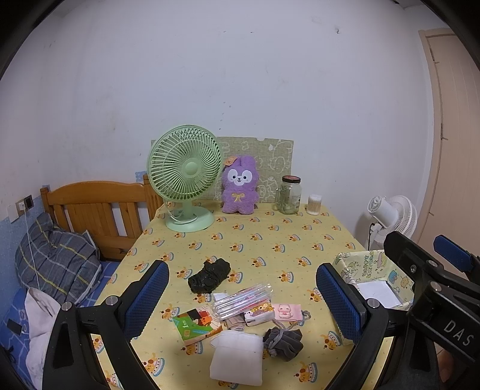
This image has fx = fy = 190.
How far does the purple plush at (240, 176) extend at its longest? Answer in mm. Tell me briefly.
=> It's 221 mm long.
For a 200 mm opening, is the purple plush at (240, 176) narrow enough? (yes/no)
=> yes
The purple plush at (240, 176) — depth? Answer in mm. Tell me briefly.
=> 671 mm, roughly.
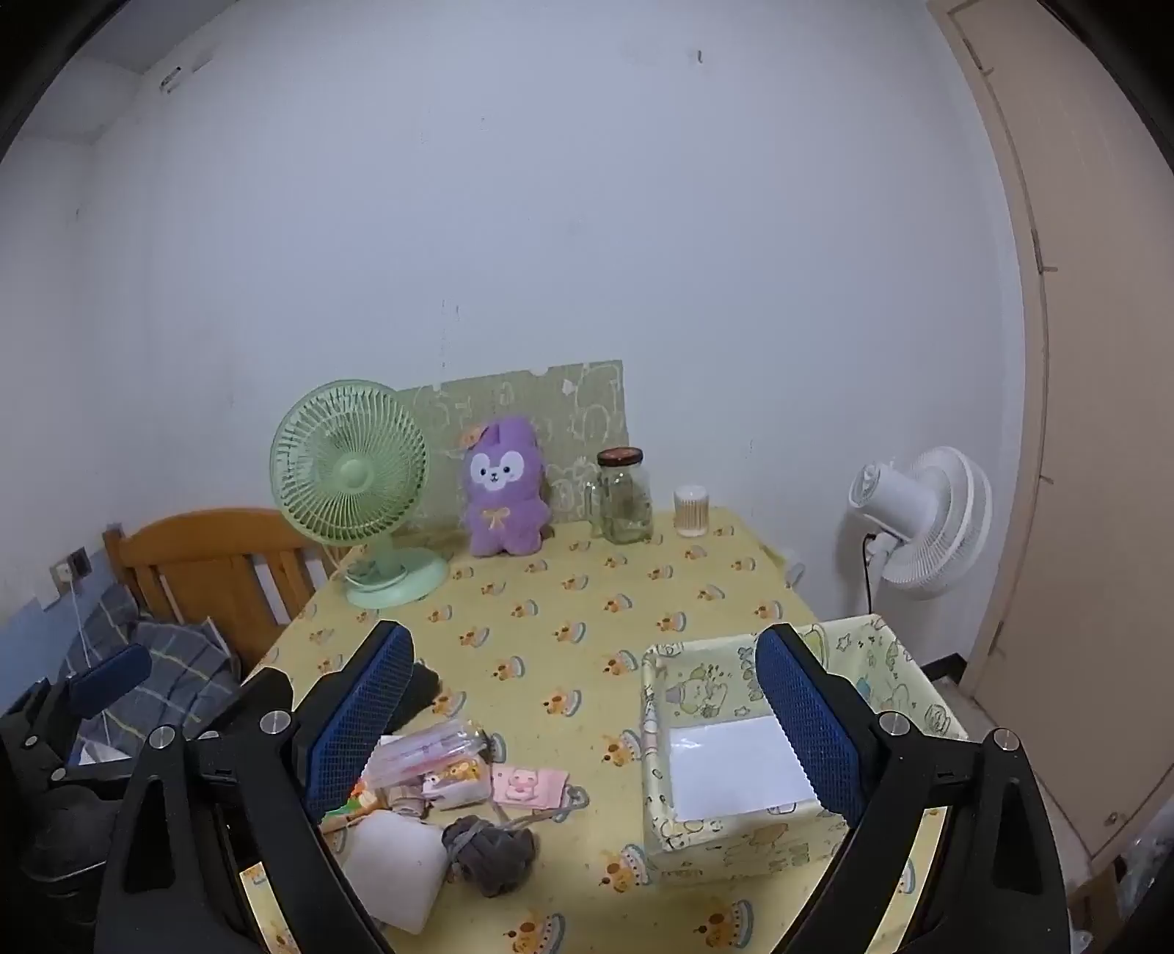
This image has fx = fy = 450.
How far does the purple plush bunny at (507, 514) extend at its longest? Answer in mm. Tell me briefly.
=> It's 220 mm long.
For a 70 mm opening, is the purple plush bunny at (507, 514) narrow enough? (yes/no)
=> no
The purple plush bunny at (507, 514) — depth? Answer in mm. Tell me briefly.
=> 693 mm, roughly.
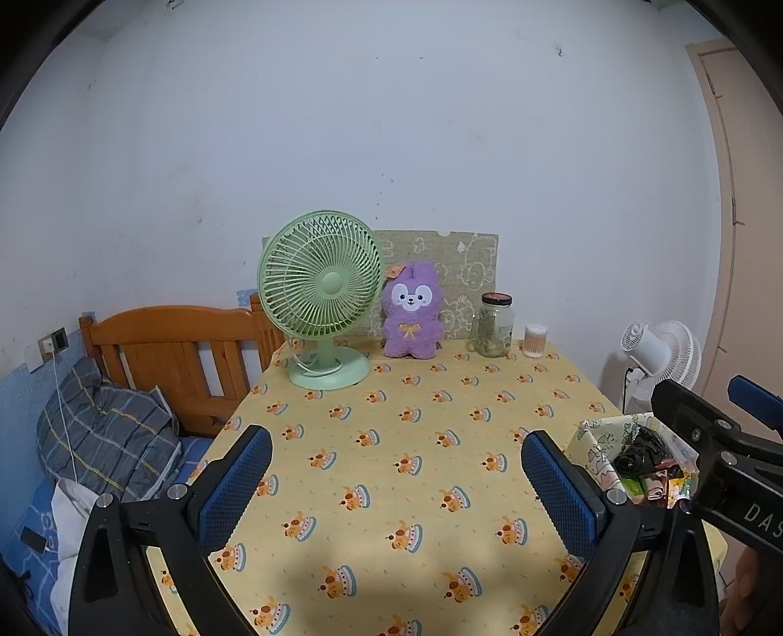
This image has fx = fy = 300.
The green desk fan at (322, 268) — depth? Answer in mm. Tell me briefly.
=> 441 mm, roughly.
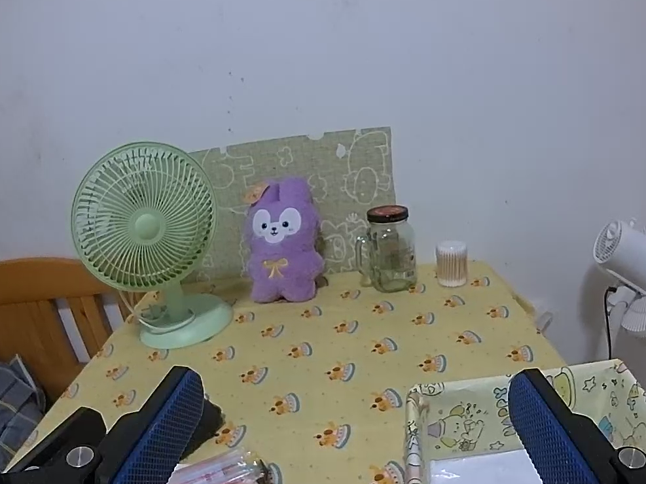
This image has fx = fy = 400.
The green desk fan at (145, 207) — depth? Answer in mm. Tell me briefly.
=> 480 mm, roughly.
